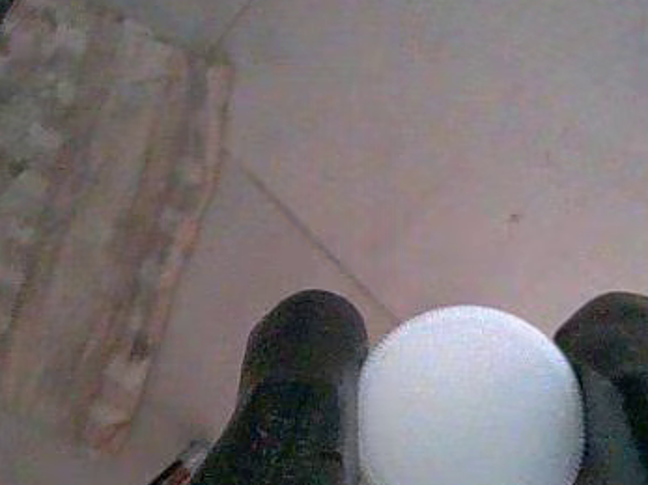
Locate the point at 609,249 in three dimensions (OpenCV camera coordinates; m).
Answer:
(0.234, 0.005, 0.604)

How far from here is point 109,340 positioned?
0.775 meters

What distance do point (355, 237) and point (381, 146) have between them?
3.30 inches

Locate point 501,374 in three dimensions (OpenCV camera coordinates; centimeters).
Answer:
(2.0, 1.5, 8.5)

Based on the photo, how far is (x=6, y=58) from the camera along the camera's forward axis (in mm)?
787

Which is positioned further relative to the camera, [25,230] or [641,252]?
[25,230]

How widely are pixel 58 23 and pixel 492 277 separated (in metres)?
0.470

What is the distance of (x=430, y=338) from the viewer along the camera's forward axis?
0.289 feet

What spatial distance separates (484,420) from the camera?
8.3 cm

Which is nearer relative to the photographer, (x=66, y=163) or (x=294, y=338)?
(x=294, y=338)

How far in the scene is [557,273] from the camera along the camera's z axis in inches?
24.42

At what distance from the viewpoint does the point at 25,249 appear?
0.798 m

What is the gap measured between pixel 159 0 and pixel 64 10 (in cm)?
9.6

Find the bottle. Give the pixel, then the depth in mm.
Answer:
(473, 437), 83 mm

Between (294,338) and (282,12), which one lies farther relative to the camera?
(282,12)

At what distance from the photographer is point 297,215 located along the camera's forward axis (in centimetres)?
70.4

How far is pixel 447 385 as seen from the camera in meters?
0.085

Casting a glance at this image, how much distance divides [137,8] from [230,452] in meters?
0.724
